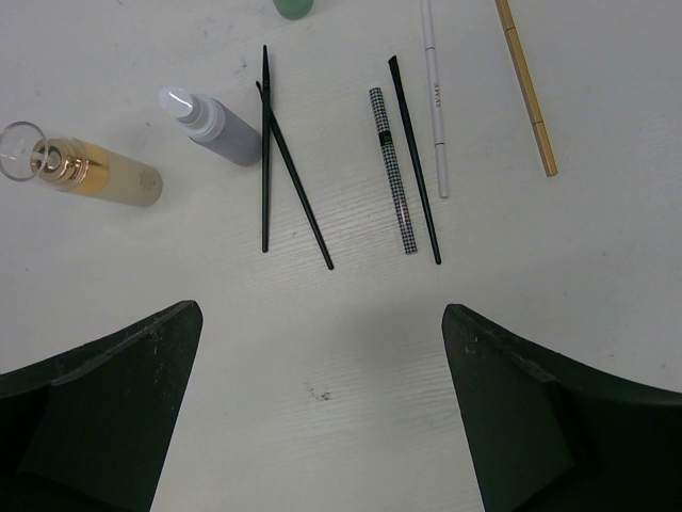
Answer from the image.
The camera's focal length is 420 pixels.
The spot at column 559, row 173 is how far from the camera in millimetres?
Answer: 302 mm
Measure the spot at column 341, row 52 to the spot at column 323, row 424, straight line. Report lengths in millimetres.
Answer: 291 mm
Is the spot at column 385, row 436 less than 400 mm away from where the picture was taken?
Answer: Yes
What's the depth to the spot at column 341, row 52 in millimetres?
Answer: 325 mm
How far is the spot at column 247, row 141 from me, looking through this camera in millimetres?
Answer: 302 mm
